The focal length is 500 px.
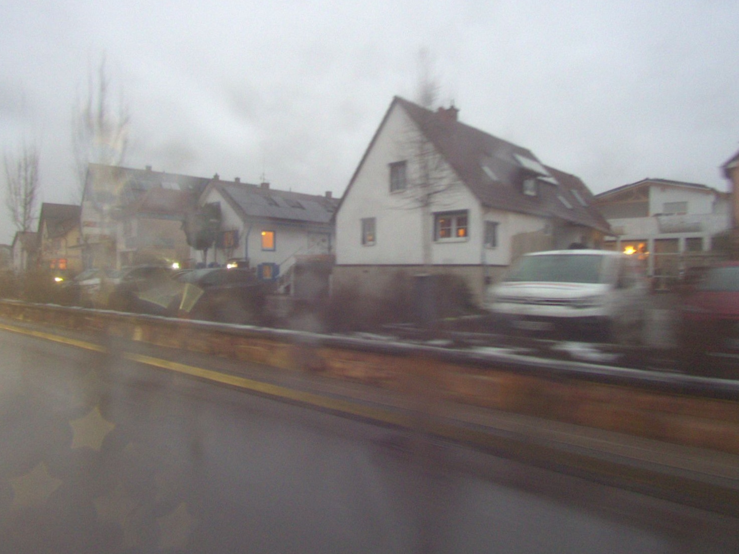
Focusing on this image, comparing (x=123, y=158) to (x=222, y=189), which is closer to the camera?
(x=123, y=158)

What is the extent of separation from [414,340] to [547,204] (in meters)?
22.3

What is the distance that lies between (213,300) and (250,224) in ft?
83.7

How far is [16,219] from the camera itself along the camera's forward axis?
1633cm

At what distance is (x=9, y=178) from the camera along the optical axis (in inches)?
631

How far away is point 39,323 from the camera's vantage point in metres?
12.3

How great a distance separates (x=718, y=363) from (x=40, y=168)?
19.1m

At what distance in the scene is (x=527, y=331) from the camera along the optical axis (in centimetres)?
734

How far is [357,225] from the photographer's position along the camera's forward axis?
25163mm

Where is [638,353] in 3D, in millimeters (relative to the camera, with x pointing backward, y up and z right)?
(-4854, -692, 2492)

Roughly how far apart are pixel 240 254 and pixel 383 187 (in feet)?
45.1

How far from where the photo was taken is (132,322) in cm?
943

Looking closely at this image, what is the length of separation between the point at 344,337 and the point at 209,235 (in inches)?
1170

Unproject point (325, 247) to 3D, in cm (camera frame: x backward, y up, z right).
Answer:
(-3899, 226, -349)

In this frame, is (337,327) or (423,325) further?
(337,327)

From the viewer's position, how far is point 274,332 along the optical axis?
724 centimetres

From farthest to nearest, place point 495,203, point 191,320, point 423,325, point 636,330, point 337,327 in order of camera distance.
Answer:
1. point 495,203
2. point 191,320
3. point 337,327
4. point 423,325
5. point 636,330

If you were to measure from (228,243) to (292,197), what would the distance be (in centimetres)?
956

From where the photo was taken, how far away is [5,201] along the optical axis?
15924 mm

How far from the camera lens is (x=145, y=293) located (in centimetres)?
1030

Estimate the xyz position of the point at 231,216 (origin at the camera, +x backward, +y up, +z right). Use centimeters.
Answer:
(-3448, 409, -964)

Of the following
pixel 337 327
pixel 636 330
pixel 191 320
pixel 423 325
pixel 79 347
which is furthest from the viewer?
pixel 79 347

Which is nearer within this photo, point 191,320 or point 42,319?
point 191,320
